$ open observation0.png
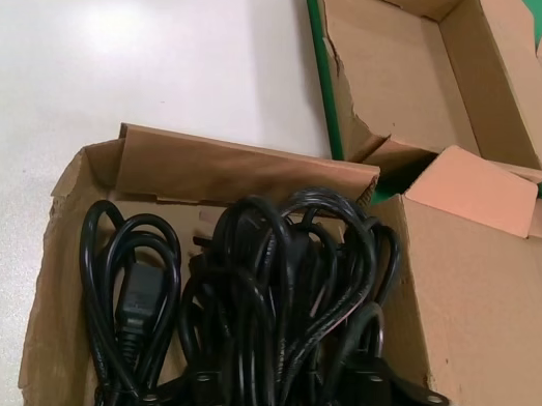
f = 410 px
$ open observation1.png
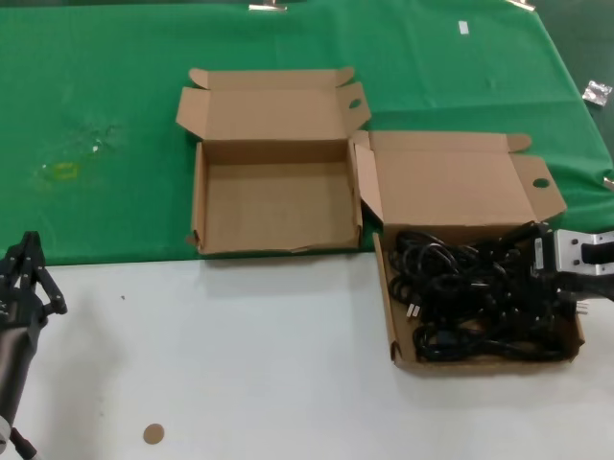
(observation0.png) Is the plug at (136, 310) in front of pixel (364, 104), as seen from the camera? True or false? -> True.
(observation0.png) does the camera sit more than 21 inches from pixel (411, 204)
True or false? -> False.
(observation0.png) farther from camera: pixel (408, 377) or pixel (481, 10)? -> Pixel (481, 10), it's more distant.
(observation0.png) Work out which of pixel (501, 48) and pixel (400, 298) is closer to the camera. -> The closer one is pixel (400, 298).
